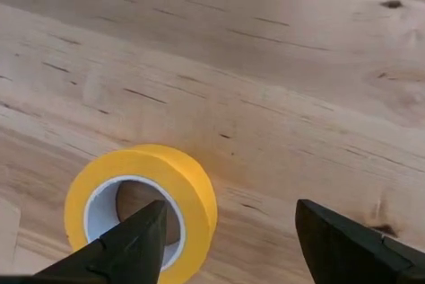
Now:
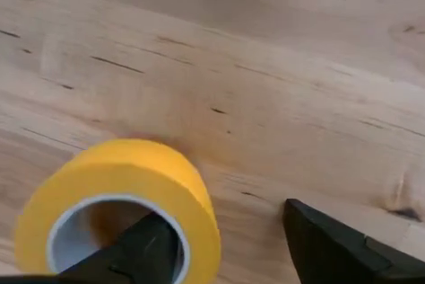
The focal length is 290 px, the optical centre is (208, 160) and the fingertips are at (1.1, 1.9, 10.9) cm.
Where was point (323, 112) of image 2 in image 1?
[311, 140]
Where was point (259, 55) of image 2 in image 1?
[259, 92]
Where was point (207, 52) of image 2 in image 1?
[217, 89]
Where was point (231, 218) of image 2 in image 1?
[232, 225]
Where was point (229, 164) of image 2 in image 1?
[233, 181]
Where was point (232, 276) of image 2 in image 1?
[232, 277]
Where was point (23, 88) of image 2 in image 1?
[68, 112]
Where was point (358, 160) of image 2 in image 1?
[341, 181]
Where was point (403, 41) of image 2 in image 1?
[377, 85]
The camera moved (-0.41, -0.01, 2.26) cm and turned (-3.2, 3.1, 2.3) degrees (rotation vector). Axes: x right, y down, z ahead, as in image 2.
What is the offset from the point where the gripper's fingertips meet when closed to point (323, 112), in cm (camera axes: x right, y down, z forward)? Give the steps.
Match in image 1: (311, 140)
Lens distortion: small
Without the rotation = (311, 140) rotated by (3.2, -3.1, -2.3) degrees = (293, 120)
Parallax in x = 293 - 323 = -30 px
Pixels from centre = 293 - 208 = 85 px
Depth = (focal length * move right - pixels from centre * move ahead) / parallax = (290 * (-0.41) - 85 * 2.26) / (-30) = (-118.9 - 192.1) / (-30) = -311 / (-30) = 10.4 cm
Right of the camera = (x - centre x) * depth / focal length = (323 - 208) * 10.4 / 290 = 4.1 cm
Down from the camera = (y - centre y) * depth / focal length = (112 - 160) * 10.4 / 290 = -1.7 cm
From the fingertips = (right, down, depth) - fingertips = (4.1, -1.7, 10.4) - (1.1, 1.9, 10.9) = (3.0, -3.6, -0.5) cm
Between the fingers? no
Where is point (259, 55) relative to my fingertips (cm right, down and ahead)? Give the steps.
Match in image 1: (259, 92)
Lens distortion: small
Without the rotation = (259, 92) rotated by (3.2, -3.1, -2.3) degrees = (240, 74)
Parallax in x = 240 - 259 = -19 px
Pixels from centre = 240 - 208 = 32 px
Depth = (focal length * move right - pixels from centre * move ahead) / parallax = (290 * (-0.41) - 32 * 2.26) / (-19) = (-118.9 - 72.32) / (-19) = -191.22 / (-19) = 10.1 cm
Right of the camera = (x - centre x) * depth / focal length = (259 - 208) * 10.1 / 290 = 1.8 cm
Down from the camera = (y - centre y) * depth / focal length = (55 - 160) * 10.1 / 290 = -3.7 cm
From the fingertips = (right, down, depth) - fingertips = (1.8, -3.7, 10.1) - (1.1, 1.9, 10.9) = (0.7, -5.6, -0.8) cm
Between the fingers? no
